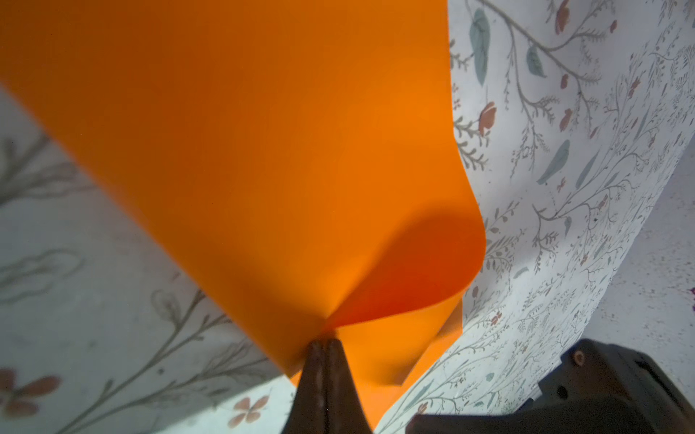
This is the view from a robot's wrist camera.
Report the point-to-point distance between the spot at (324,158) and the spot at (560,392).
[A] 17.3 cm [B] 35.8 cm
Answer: [A] 17.3 cm
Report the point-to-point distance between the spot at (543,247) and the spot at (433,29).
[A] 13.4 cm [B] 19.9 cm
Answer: [B] 19.9 cm
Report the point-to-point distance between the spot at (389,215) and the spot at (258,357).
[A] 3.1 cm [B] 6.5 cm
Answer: [B] 6.5 cm
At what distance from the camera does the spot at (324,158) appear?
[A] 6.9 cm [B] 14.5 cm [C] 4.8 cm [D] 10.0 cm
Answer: [A] 6.9 cm
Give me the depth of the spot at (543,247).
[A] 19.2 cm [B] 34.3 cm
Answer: [A] 19.2 cm
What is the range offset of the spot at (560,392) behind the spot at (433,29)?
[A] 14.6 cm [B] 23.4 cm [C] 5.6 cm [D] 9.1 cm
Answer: [C] 5.6 cm
